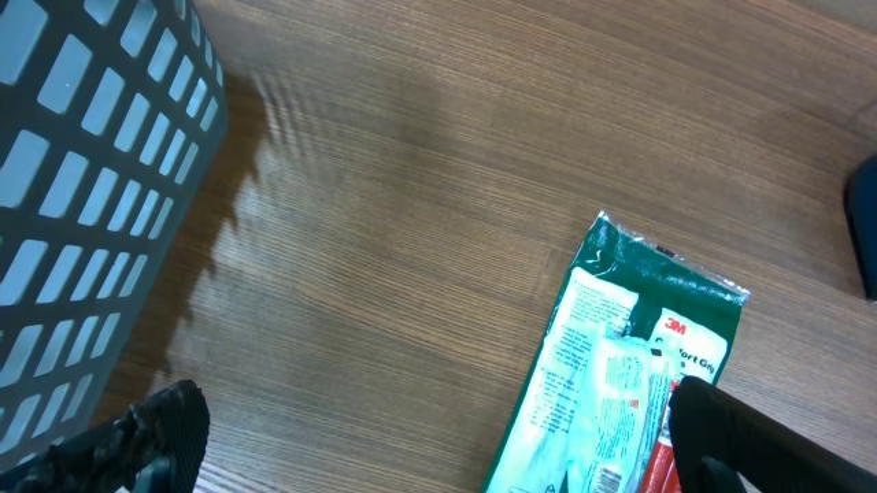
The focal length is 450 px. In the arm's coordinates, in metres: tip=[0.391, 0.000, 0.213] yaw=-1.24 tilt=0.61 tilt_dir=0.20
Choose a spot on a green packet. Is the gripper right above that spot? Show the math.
Green packet: at (637, 293)
Where the gripper would land: (408, 340)
Error right in the picture ≈ 0.165 m
Error up in the picture ≈ 0.034 m
Picture right, in the arm's axes = (cos(yaw), sin(yaw)) = (cos(-1.24), sin(-1.24)) = (0.325, -0.946)
Picture up, in the arm's axes = (-sin(yaw), cos(yaw)) = (0.946, 0.325)
Move = error right * picture right + error up * picture up = 0.165 * (0.325, -0.946) + 0.034 * (0.946, 0.325) = (0.086, -0.145) m
Target = tip + move = (0.391, 0.000) + (0.086, -0.145) = (0.477, -0.145) m
Length of the move = sqrt(0.086^2 + (-0.145)^2) = 0.169 m
Lined up (within 0.02 m)? 0.169 >= 0.02, so no
